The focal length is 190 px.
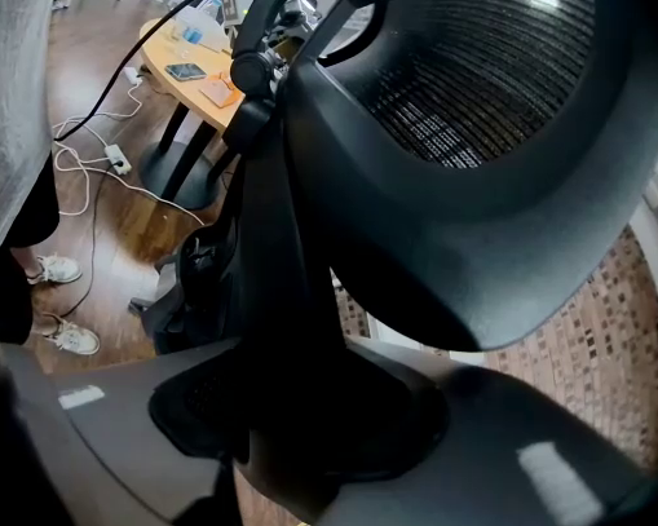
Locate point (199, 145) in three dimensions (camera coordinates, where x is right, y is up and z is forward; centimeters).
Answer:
(-52.4, 48.2, 60.2)

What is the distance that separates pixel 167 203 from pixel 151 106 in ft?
2.73

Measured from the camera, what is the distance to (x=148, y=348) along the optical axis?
1.941 ft

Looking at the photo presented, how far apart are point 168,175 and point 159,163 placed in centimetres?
9.8

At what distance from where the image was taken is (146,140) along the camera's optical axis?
2.338ft

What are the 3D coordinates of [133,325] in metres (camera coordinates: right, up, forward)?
(-0.796, -0.291, 0.562)

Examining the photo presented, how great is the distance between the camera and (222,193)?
1.15m

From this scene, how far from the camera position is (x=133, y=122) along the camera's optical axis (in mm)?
637

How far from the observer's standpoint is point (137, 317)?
0.59 metres

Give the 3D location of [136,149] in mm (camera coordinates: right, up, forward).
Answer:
(-1074, 628, 658)

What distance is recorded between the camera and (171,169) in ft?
2.73

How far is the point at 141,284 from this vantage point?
2.057ft

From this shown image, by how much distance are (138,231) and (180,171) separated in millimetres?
360

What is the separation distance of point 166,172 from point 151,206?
0.818 ft

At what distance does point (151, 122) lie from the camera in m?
0.74

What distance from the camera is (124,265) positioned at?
578 millimetres
